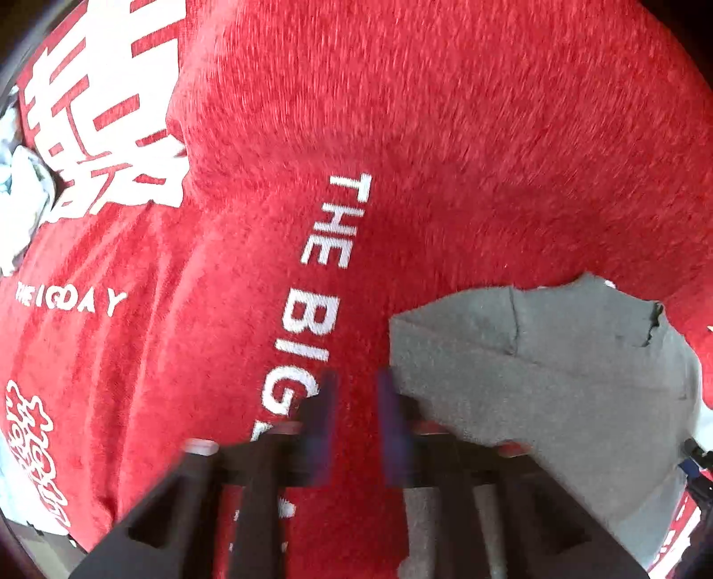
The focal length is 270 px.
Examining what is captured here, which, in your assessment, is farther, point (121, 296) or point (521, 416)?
point (121, 296)

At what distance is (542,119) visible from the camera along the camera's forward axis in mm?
92

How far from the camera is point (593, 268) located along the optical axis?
17.4 cm

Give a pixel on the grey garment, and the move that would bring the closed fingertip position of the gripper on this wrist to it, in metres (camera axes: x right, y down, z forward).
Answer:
[556,369], offset (0.137, 0.010, 0.018)

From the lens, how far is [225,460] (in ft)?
0.224

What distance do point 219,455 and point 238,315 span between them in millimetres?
120

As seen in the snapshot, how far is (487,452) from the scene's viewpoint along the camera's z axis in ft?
0.226

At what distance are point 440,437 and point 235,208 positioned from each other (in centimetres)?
23.6

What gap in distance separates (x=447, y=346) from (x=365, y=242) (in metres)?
0.093

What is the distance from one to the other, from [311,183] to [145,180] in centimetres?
20.5

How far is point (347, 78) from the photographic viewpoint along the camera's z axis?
10.5cm

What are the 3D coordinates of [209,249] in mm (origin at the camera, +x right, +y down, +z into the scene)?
(-126, -47, 208)

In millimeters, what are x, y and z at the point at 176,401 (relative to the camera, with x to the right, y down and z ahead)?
(-124, 67, 151)

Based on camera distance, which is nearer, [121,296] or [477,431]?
[477,431]

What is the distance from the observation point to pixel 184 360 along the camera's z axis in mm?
164

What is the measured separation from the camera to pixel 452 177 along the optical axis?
158mm

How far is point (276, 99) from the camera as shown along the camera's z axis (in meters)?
0.119

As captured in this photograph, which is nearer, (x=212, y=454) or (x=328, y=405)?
(x=212, y=454)
